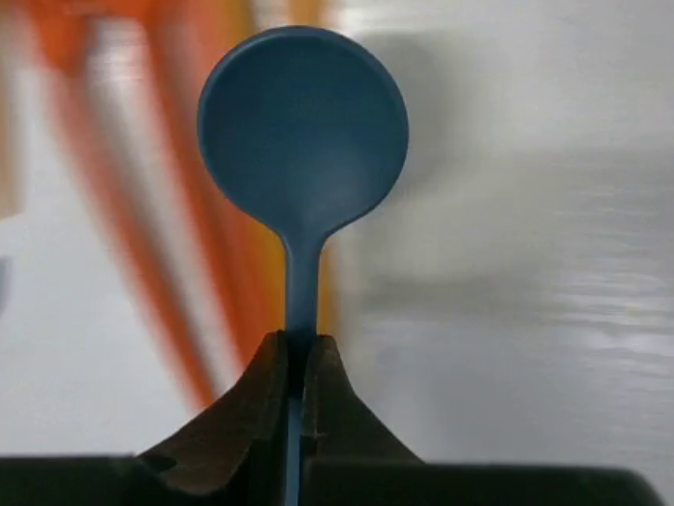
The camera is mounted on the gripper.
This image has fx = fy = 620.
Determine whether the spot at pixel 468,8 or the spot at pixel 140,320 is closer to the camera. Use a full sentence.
The nearer to the camera, of the spot at pixel 468,8 and the spot at pixel 140,320, is the spot at pixel 468,8.
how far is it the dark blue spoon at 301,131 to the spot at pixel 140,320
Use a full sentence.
Between the dark blue spoon at 301,131 and the spot at pixel 140,320, the distance is 9.3 cm.
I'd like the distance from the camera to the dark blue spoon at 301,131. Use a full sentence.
The z-distance from the camera to the dark blue spoon at 301,131 is 12.6 cm.
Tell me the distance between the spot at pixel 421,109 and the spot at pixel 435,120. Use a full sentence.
The distance of the spot at pixel 421,109 from the spot at pixel 435,120 is about 0.4 cm.
